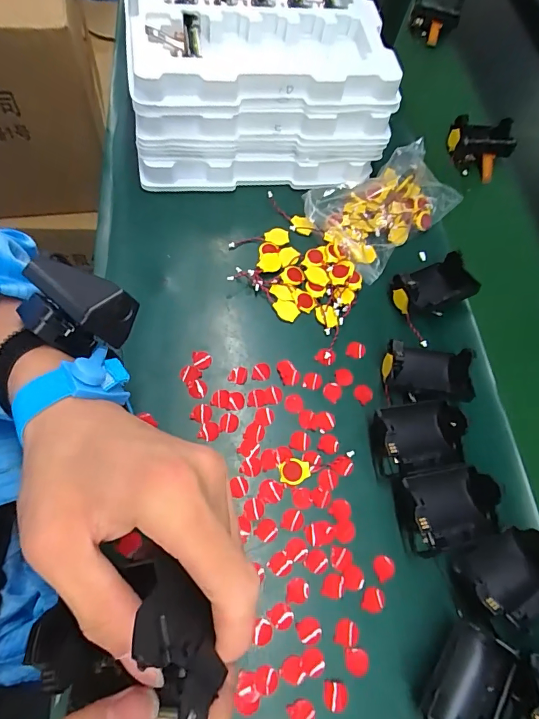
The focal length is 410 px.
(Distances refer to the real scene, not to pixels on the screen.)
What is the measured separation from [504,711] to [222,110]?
1.672 feet

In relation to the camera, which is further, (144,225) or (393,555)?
(144,225)

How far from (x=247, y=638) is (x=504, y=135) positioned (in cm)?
57.1

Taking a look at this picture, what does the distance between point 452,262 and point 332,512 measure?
0.256 metres

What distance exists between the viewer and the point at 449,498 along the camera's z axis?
1.036 feet

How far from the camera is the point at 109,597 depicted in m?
0.151

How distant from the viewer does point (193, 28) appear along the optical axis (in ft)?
1.291

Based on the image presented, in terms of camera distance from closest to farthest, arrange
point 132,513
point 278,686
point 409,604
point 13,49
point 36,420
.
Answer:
point 132,513
point 36,420
point 278,686
point 409,604
point 13,49

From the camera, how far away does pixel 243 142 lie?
0.404m

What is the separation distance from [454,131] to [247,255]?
0.316 meters

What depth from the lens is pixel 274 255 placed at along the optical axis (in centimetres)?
40.1

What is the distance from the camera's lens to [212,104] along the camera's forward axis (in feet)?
1.213

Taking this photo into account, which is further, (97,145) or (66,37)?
(97,145)

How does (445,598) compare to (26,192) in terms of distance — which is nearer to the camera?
(445,598)

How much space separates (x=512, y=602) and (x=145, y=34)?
0.549 meters

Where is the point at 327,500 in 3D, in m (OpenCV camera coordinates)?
(0.045, 0.110, 0.321)

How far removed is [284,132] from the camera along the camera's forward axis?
404 mm

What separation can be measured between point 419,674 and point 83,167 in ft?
2.191

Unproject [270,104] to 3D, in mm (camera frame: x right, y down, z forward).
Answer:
(1, -236, 382)

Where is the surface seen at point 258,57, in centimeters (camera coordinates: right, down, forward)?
(-1.1, -30.5, 41.6)

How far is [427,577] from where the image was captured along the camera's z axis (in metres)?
0.307

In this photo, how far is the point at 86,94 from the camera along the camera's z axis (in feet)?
1.598

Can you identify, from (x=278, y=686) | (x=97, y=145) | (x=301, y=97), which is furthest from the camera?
(x=97, y=145)
